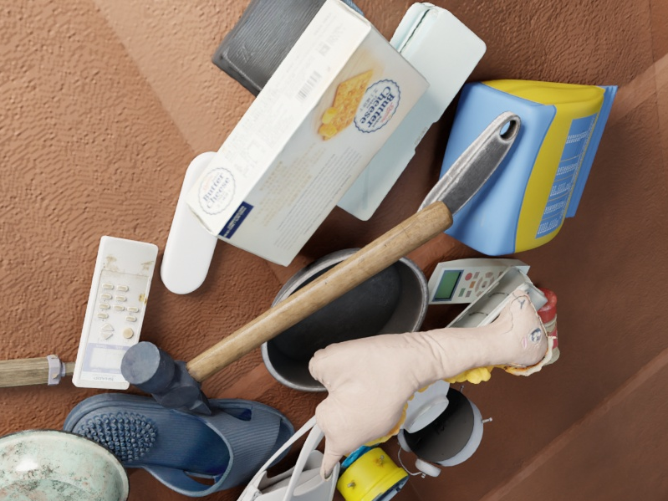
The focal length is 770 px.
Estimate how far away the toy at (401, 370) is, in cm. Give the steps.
Edges: (314, 418), (533, 308)
Actual size across the line of sight ≈ 26.0 cm
Apparent size = sqrt((533 - 314)^2 + (418 - 308)^2) = 245 px
Distance = focal length * actual size / apparent size = 770 * 26.0 / 245 = 81.7 cm
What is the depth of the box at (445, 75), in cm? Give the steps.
Edges: (463, 23), (337, 206)
Actual size across the line of sight ≈ 20.7 cm
Apparent size = sqrt((463 - 337)^2 + (206 - 23)^2) = 222 px
Distance = focal length * actual size / apparent size = 770 * 20.7 / 222 = 71.8 cm
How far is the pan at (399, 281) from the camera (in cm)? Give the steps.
Edges: (261, 353), (501, 164)
Actual size across the line of sight ≈ 30.3 cm
Apparent size = sqrt((501 - 261)^2 + (353 - 164)^2) = 305 px
Distance = focal length * actual size / apparent size = 770 * 30.3 / 305 = 76.5 cm
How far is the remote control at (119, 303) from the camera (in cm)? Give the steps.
Edges: (129, 239), (99, 388)
Actual size across the line of sight ≈ 13.5 cm
Apparent size = sqrt((129 - 99)^2 + (388 - 239)^2) = 152 px
Distance = focal length * actual size / apparent size = 770 * 13.5 / 152 = 68.4 cm
